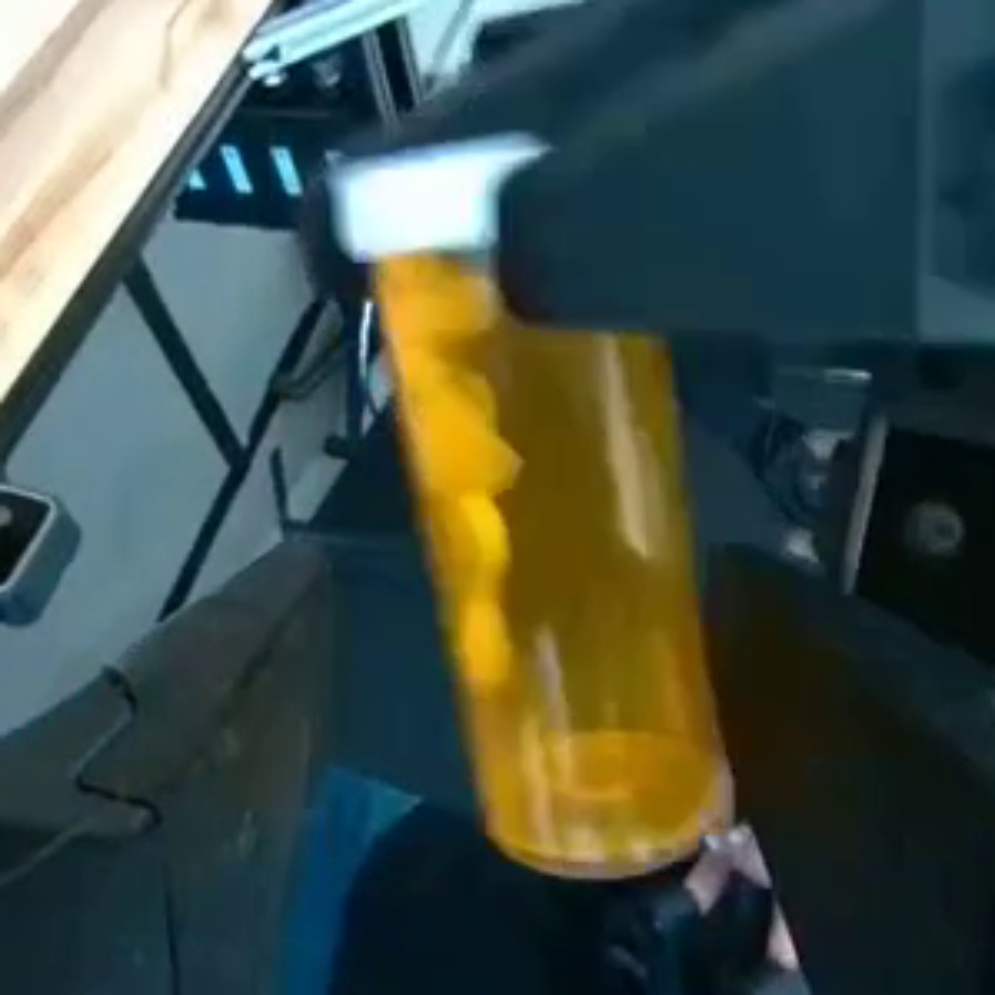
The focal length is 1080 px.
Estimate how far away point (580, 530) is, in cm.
10.1
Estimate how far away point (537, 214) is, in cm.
8.7
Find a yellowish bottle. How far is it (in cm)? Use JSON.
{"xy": [540, 407], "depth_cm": 9.9}
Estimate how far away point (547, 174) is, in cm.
8.6
